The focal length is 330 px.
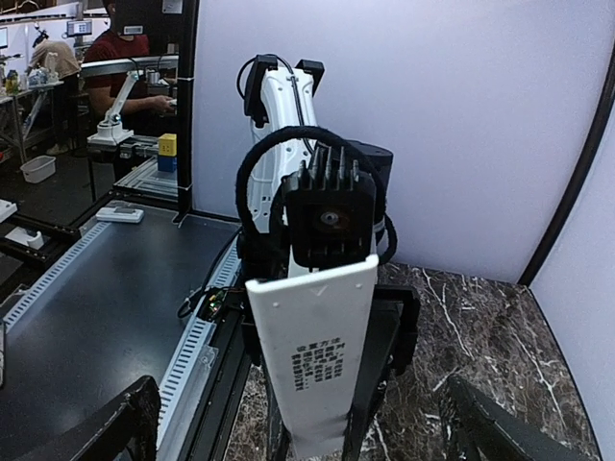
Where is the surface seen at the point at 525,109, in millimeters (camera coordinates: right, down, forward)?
(531, -284, 609)

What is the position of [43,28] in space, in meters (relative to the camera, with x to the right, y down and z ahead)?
(-2.627, -2.092, 2.230)

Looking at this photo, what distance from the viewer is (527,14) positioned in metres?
0.49

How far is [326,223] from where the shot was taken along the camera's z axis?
0.14 metres

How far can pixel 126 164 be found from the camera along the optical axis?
1.18 metres

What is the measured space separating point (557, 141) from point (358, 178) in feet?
2.73

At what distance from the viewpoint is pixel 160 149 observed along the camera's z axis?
3.204ft

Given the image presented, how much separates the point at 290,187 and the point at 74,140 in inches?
137.33

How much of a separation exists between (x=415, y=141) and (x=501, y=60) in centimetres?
28.2

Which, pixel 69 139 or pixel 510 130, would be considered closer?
pixel 510 130

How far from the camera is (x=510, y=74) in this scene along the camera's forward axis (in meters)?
0.57

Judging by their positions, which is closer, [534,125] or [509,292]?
[534,125]

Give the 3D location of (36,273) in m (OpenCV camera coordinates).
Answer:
(-0.582, 0.094, 0.570)

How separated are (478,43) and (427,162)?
303 mm

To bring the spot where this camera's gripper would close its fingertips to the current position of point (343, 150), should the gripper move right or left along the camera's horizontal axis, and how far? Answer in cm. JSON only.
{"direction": "right", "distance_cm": 1.8}

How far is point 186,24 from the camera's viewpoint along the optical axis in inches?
23.30

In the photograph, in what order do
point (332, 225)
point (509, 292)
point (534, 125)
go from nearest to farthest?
point (332, 225) → point (534, 125) → point (509, 292)

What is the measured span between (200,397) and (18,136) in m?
3.27

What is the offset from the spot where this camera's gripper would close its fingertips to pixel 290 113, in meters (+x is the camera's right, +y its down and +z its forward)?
(-0.009, -0.184, 0.261)

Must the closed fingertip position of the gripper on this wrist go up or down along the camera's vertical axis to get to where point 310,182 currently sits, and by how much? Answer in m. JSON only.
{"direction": "up", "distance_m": 0.070}

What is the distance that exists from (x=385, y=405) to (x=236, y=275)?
395 mm

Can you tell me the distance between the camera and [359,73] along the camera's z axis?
0.63m

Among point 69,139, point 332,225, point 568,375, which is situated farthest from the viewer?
point 69,139

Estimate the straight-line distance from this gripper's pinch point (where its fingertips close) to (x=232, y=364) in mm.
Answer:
452

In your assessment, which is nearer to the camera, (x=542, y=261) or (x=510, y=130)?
(x=510, y=130)

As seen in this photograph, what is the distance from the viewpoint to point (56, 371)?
15.99 inches

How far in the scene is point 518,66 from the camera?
561 millimetres
